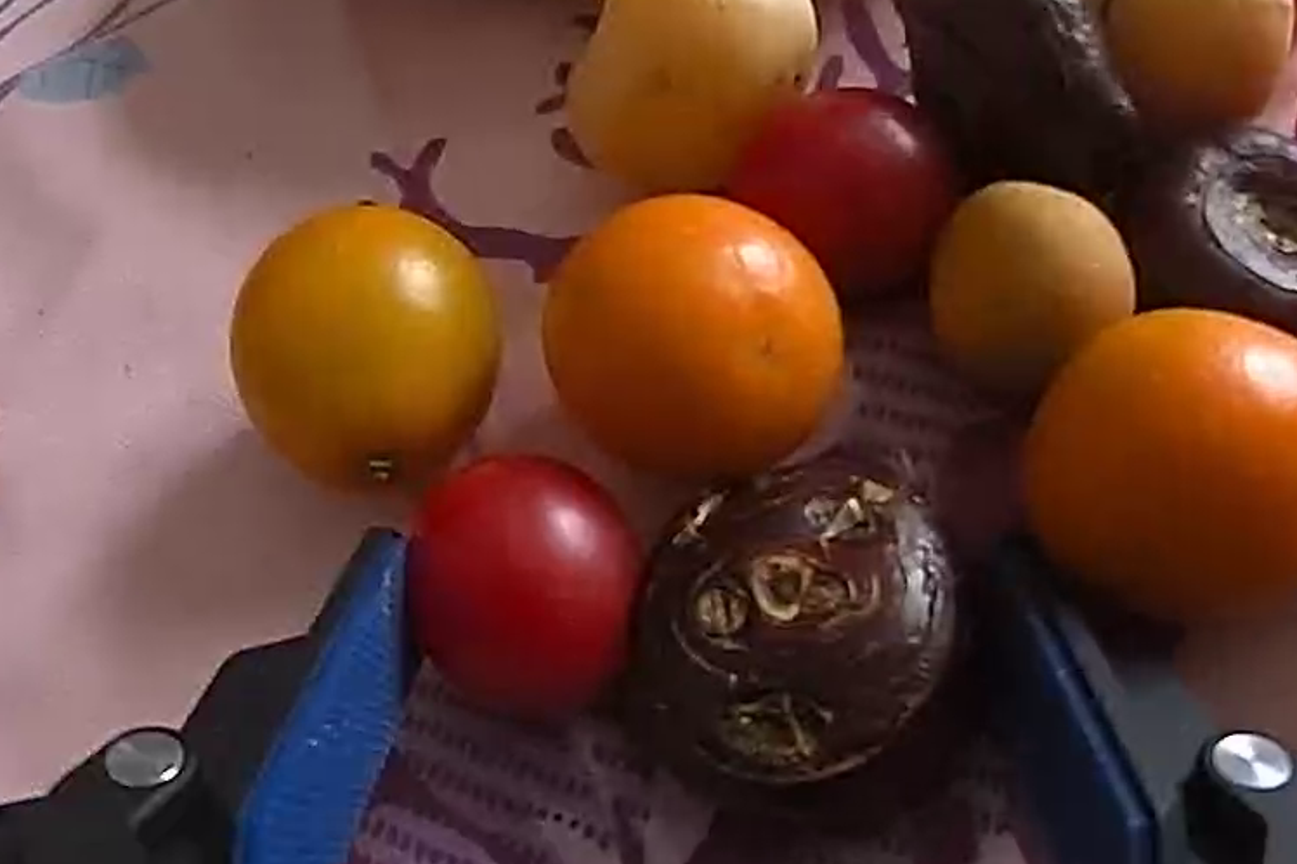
What would you say the width of the cherry tomato seen at (522, 566) is? Reply in plain English.
Answer: Maybe 2.6 cm.
Range to the cherry tomato seen at (522, 566)? Reply in plain English.
Answer: The cherry tomato seen at (522, 566) sits about 10.9 cm away.
Tell me how far into the scene the dark brown fruit seen at (1245, 221) sits, measured from the camera. Reply in plain English.
Answer: That's 12.8 cm.
